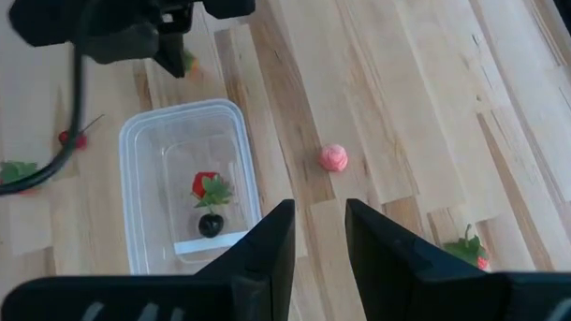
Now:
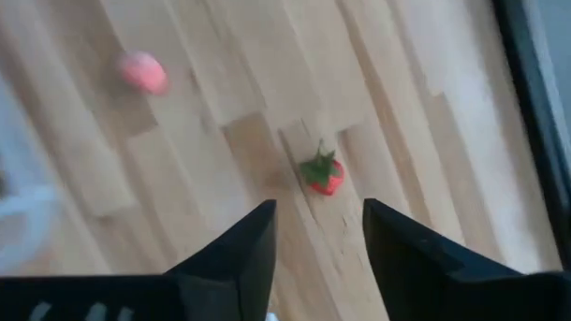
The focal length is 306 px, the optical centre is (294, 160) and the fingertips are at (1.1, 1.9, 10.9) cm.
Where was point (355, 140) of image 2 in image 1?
[492, 231]
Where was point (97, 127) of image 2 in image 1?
[292, 193]
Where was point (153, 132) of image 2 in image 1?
[331, 202]
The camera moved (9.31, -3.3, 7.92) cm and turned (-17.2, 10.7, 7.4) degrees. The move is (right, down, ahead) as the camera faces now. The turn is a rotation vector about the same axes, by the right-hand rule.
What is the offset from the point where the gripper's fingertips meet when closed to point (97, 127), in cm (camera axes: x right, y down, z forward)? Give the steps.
In image 1: (292, 193)
Lens distortion: small
Corrected for the turn = (292, 193) rotated by (17.2, -10.7, -7.4) degrees = (232, 104)
Parallax in x = 232 - 97 = 135 px
Pixels from centre = 232 - 294 = -62 px
Depth = (focal length * move right - pixels from centre * move ahead) / parallax = (306 * 9.31 - (-62) * 7.92) / 135 = (2848.86 - (-491.04)) / 135 = 3339.9 / 135 = 24.7 cm
Right of the camera: about -16.1 cm
Down from the camera: about -2.7 cm
From the fingertips = (right, down, depth) - fingertips = (-16.1, -2.7, 24.7) - (1.1, 1.9, 10.9) = (-17.2, -4.6, 13.8) cm
Is that point where the fingertips would close? no
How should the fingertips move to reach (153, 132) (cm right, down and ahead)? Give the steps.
In image 1: (331, 202)
Lens distortion: small
Corrected for the turn = (331, 202) rotated by (17.2, -10.7, -7.4) degrees = (273, 108)
Parallax in x = 273 - 153 = 120 px
Pixels from centre = 273 - 294 = -21 px
Depth = (focal length * move right - pixels from centre * move ahead) / parallax = (306 * 9.31 - (-21) * 7.92) / 120 = (2848.86 - (-166.32)) / 120 = 3015.18 / 120 = 25.1 cm
Right of the camera = (x - centre x) * depth / focal length = (153 - 294) * 25.1 / 306 = -11.6 cm
Down from the camera = (y - centre y) * depth / focal length = (132 - 160) * 25.1 / 306 = -2.3 cm
From the fingertips = (right, down, depth) - fingertips = (-11.6, -2.3, 25.1) - (1.1, 1.9, 10.9) = (-12.7, -4.2, 14.2) cm
Is that point where the fingertips would close? no
